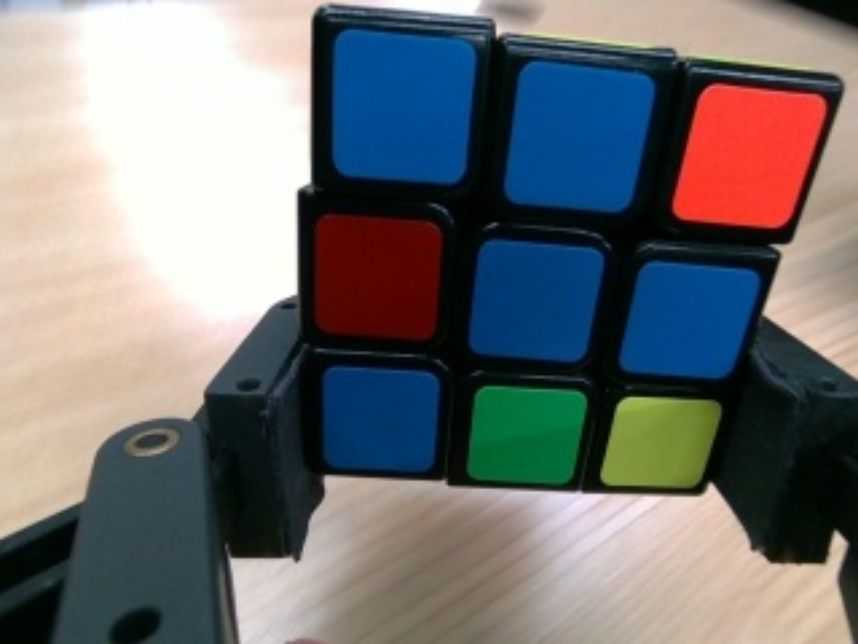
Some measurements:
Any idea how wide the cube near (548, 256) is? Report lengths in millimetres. 16
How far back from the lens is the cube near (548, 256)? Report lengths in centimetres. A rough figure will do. 7
